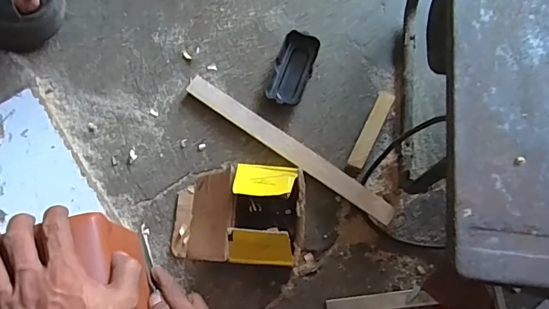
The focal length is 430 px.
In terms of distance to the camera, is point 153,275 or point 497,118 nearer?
point 497,118

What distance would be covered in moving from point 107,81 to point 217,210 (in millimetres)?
266

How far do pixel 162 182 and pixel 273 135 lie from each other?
0.163 meters

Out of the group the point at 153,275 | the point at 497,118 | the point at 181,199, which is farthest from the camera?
the point at 181,199

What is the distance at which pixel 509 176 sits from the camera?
318mm

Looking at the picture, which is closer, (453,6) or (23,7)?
(453,6)

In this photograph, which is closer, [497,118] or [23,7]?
[497,118]

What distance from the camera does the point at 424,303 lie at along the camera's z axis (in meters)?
0.510

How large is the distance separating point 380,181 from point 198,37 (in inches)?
13.18

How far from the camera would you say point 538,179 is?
1.040 feet

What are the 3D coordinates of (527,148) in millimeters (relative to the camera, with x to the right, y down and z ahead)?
(191, -5, 323)

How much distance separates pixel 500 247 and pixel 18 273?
0.364 m

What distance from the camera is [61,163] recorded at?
573 mm

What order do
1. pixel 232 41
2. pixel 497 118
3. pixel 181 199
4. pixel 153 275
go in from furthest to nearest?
pixel 232 41, pixel 181 199, pixel 153 275, pixel 497 118

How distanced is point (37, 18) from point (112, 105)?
0.162m

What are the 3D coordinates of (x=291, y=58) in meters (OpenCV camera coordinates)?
(0.024, -0.137, 0.608)

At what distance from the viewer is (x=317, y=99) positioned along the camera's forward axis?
59.5 centimetres

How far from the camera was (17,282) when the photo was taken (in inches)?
13.07

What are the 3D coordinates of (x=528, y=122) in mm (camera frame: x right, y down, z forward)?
(195, -25, 328)

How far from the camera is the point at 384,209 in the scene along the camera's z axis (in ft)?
1.749

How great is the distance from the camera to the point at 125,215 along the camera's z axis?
0.569 meters

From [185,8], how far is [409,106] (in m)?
0.362

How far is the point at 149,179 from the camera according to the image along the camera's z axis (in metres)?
0.580
